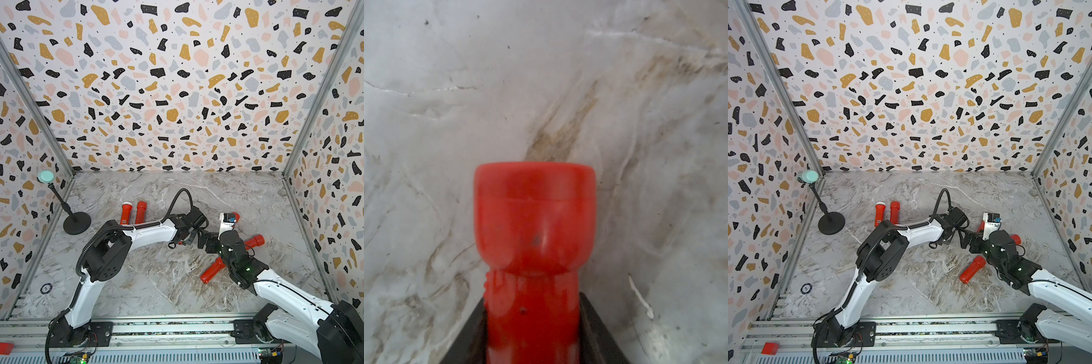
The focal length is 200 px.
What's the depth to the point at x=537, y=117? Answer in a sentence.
Along the camera's viewing axis, the point at x=537, y=117 is 10.5cm out.
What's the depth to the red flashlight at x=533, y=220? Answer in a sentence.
The estimated depth of the red flashlight at x=533, y=220 from the camera is 6.2cm.
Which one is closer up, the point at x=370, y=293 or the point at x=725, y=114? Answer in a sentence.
From the camera's viewpoint, the closer of the point at x=370, y=293 and the point at x=725, y=114 is the point at x=725, y=114.
